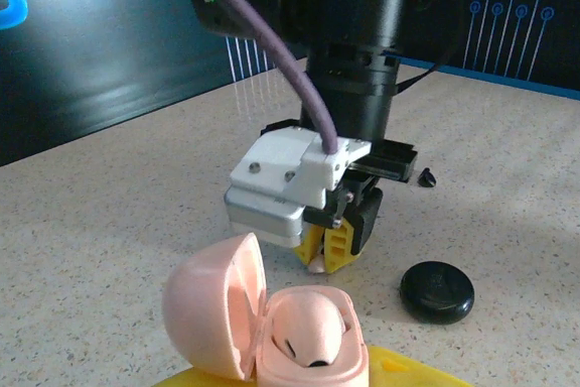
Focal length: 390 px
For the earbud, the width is 13mm.
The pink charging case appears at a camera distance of 62mm.
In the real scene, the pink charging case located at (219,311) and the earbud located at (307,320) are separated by 16mm, point to point.
